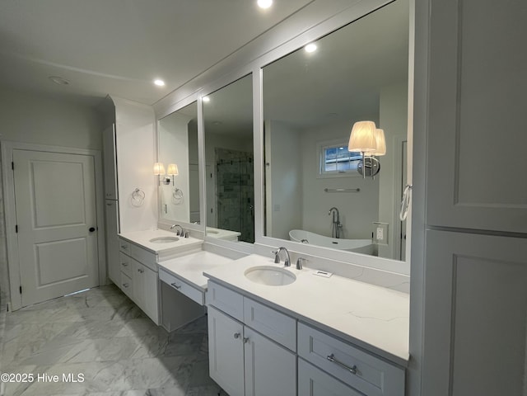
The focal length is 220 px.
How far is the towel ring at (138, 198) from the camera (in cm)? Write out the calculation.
Edge pixels: (137, 187), (137, 207)
Physical size ≈ 26.7 cm
Size in the image = 207 - 187 = 20 px
Depth = focal length · physical size / size in the image = 220 · 26.7 / 20 = 293.7 cm
